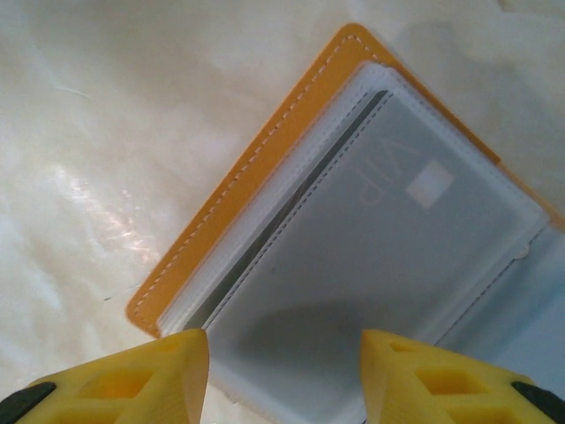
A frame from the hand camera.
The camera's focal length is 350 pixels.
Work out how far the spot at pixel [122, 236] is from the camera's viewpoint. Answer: It's roughly 10.6 centimetres from the lens.
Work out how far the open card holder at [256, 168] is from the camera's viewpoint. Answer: It's roughly 9.6 centimetres from the lens.
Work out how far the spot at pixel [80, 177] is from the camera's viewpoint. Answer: It's roughly 10.3 centimetres from the lens.
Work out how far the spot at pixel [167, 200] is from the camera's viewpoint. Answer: It's roughly 10.4 centimetres from the lens.
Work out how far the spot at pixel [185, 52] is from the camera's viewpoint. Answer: It's roughly 9.7 centimetres from the lens.
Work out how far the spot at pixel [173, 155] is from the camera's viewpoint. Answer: It's roughly 10.2 centimetres from the lens.
